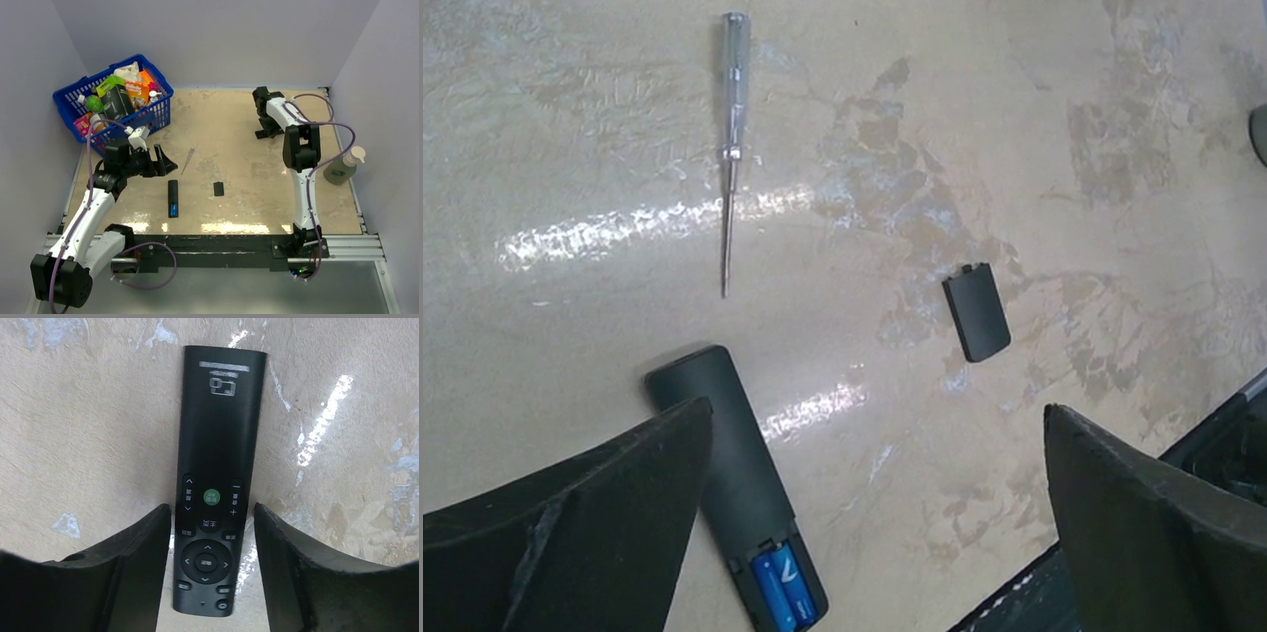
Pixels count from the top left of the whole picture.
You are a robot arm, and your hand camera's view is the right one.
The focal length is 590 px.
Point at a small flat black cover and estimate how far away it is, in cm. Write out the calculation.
Location: (976, 312)
Edges: (962, 266), (991, 356)
Span in pixels = √((991 − 962)² + (356 − 266)²) = 95 px
Real span ≈ 6.0 cm
Depth = focal length × real span ÷ span in pixels = 590 × 6.0 ÷ 95 = 37.3 cm
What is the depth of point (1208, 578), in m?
0.069
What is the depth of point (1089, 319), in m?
0.444
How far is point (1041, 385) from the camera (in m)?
0.410
